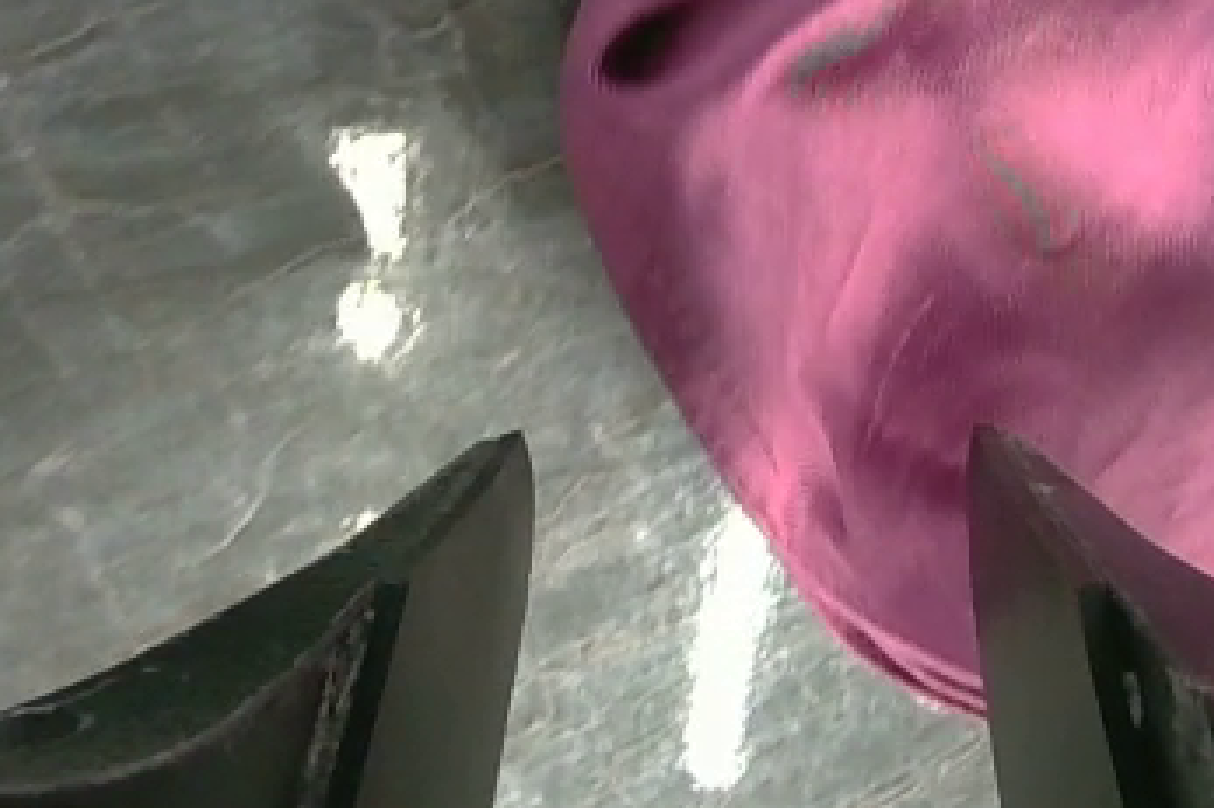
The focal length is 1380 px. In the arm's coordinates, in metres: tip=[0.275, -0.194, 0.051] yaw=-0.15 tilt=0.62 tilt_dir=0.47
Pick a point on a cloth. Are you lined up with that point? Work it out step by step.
Cloth: at (1166, 82)
Spot straight below the gripper: (579, 293)
Gap right in the picture ≈ 0.099 m
Gap up in the picture ≈ 0.011 m
Picture right, in the arm's axes = (cos(yaw), sin(yaw)) = (cos(-0.15), sin(-0.15)) = (0.989, -0.149)
Picture up, in the arm's axes = (-sin(yaw), cos(yaw)) = (0.149, 0.989)
Move = gap right × picture right + gap up × picture up = 0.099 × (0.989, -0.149) + 0.011 × (0.149, 0.989) = (0.100, -0.004) m
Target = tip + move = (0.275, -0.194) + (0.100, -0.004) = (0.375, -0.198) m
Length of the move = √(0.100² + (-0.004)²) = 0.100 m
Lined up (within 0.02 m)? 0.100 ≥ 0.02, so no
